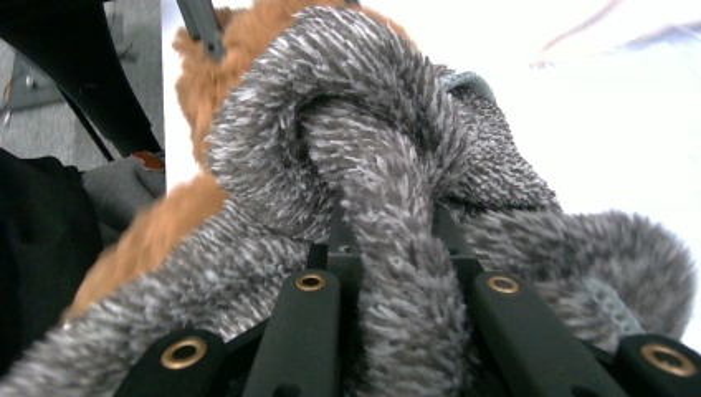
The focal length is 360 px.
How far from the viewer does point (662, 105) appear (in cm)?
25.5

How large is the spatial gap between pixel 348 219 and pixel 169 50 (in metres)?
0.29

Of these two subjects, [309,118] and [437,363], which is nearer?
[437,363]

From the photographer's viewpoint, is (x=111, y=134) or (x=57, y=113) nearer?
(x=111, y=134)

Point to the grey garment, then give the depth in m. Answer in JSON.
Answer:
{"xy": [372, 166], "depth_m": 0.083}

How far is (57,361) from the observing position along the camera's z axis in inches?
3.00

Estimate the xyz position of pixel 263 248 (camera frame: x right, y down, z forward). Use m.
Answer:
(-0.025, 0.014, 0.103)

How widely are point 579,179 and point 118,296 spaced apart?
0.26 m

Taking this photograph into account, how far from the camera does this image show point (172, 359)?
56mm

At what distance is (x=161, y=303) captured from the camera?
89 millimetres

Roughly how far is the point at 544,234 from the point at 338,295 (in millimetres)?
62

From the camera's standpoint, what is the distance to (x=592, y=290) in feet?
0.30

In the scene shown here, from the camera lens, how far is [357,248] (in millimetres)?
81

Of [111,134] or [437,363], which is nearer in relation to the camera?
[437,363]

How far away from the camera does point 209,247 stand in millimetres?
104

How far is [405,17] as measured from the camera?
0.30 metres

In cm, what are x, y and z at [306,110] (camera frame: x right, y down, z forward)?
(-1.1, -2.2, 8.9)

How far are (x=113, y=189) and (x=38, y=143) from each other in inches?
39.71
